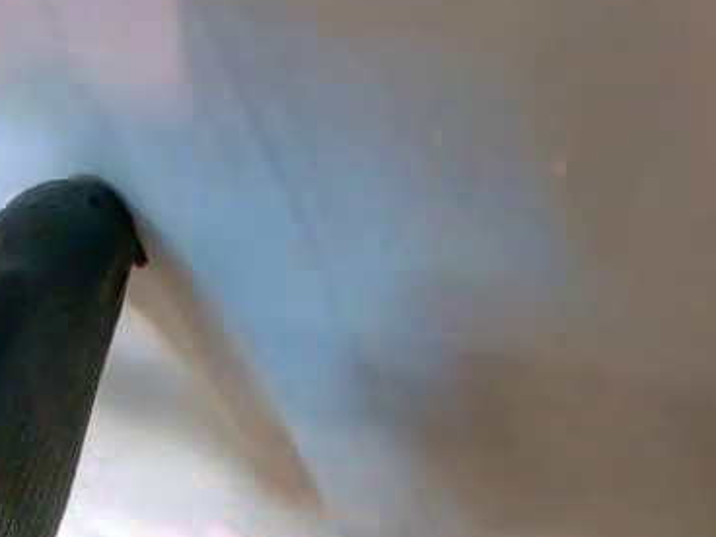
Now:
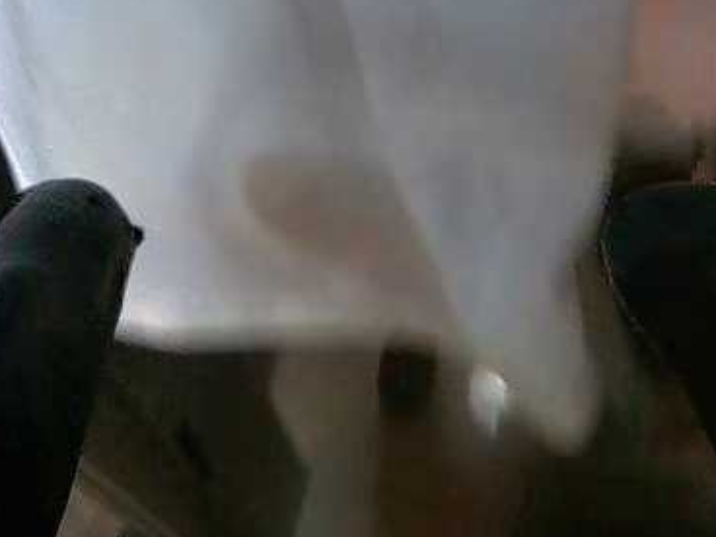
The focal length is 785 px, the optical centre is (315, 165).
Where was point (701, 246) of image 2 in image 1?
on the gripper
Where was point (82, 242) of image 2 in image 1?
on the gripper
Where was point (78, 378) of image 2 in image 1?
on the gripper
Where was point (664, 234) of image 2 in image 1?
on the gripper
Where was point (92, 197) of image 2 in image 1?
on the gripper
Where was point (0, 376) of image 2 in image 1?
on the gripper
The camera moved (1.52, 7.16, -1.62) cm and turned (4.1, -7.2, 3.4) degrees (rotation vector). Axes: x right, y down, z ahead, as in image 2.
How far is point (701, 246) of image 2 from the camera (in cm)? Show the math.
Same point in image 1: it moves with the camera, so can't triangulate
Depth by eye ≈ 8.5 cm
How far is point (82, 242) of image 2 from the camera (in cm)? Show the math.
Same point in image 1: it moves with the camera, so can't triangulate
Depth by eye ≈ 8.7 cm
